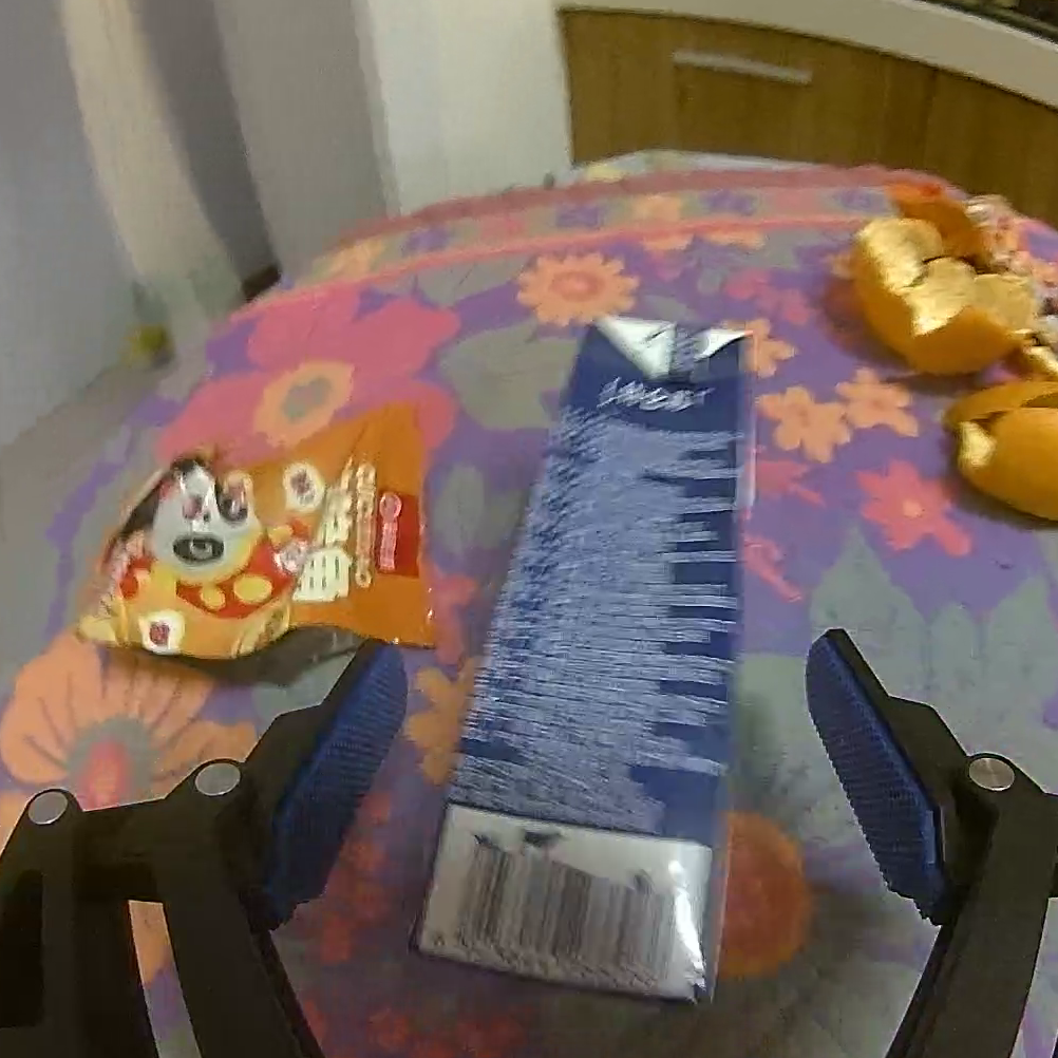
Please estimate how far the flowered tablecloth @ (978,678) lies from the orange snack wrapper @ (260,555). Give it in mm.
190 mm
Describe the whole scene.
A table covered with a colourful floral cloth holds a long blue package with a barcode, an orange packet with a cartoon face, and pieces of orange peel on the right. Two dark gripper fingers with blue pads reach in from the bottom corners. Behind the table are pale surfaces and a wooden cabinet front with a light handle.
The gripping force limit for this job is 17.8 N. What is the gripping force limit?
The gripping force limit is 17.8 N.
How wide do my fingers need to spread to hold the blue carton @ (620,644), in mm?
36 mm
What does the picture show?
A gripper with two blue-padded fingers is over a table with a flowered cloth, where a blue box, an orange packet and some orange peel lie.
